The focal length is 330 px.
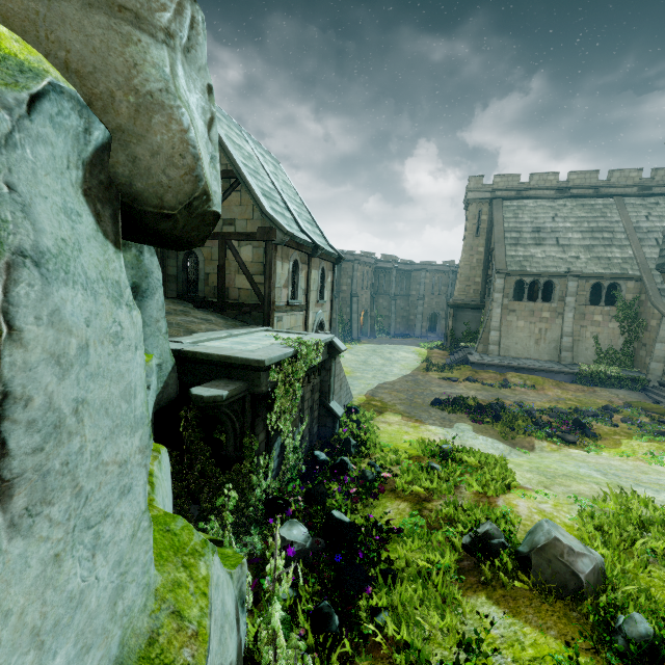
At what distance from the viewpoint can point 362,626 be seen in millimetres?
4703

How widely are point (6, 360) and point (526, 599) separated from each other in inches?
258

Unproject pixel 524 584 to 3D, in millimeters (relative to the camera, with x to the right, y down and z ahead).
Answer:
(2829, 3718, 4906)

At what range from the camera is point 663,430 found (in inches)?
592

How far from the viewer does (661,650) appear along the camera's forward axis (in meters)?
3.76

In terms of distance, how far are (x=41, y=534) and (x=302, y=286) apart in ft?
48.6

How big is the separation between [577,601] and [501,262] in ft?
84.4

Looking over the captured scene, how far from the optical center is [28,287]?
177 centimetres

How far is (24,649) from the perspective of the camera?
1.77m

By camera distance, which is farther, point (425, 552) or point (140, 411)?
point (425, 552)

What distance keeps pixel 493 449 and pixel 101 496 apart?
43.5 feet

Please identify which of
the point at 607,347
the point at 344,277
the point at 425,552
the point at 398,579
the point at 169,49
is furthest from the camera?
the point at 344,277

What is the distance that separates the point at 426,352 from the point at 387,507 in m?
24.6

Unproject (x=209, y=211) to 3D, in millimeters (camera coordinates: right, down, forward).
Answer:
(-1311, -1289, 3541)

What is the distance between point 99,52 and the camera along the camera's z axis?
2498 mm

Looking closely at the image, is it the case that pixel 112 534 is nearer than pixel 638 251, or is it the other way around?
pixel 112 534

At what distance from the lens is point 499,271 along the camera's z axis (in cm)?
2569

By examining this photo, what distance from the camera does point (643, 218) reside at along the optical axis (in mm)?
26375

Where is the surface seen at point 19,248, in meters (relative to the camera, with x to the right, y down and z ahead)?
(-1.65, -0.44, 1.75)

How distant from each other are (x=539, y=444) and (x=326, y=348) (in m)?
9.16

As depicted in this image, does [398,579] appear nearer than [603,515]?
Yes

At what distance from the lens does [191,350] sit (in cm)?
775

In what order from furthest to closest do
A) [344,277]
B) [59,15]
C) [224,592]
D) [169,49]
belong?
[344,277]
[224,592]
[169,49]
[59,15]
